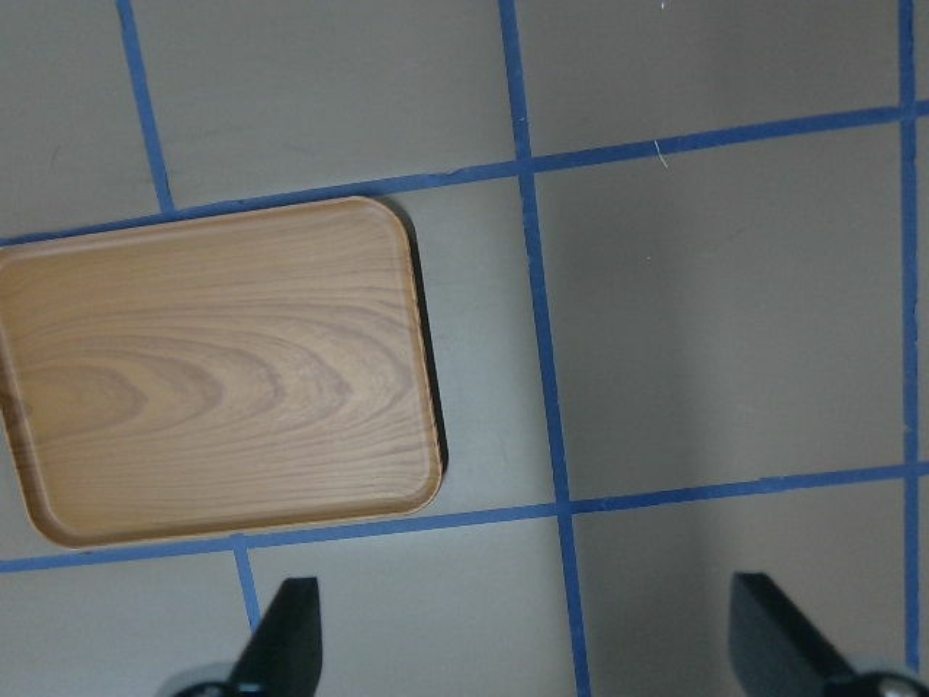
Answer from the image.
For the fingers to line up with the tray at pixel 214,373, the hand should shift 0.19 m left.
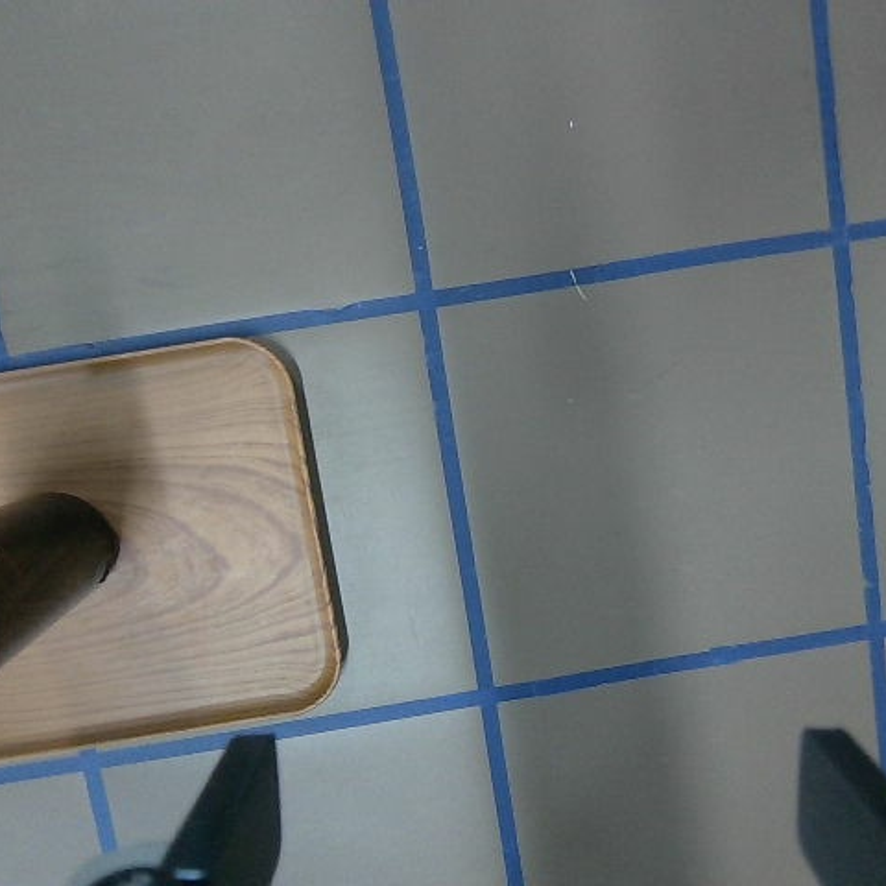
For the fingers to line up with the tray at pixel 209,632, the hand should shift 0.16 m left.
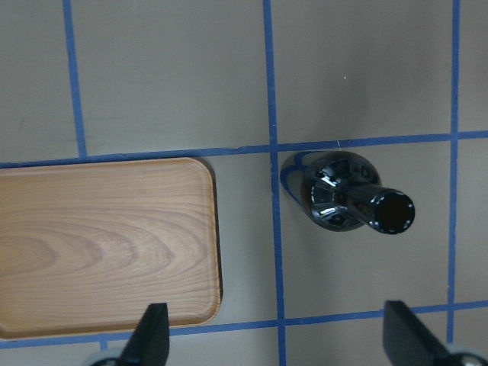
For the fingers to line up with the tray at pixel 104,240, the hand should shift 0.20 m left.
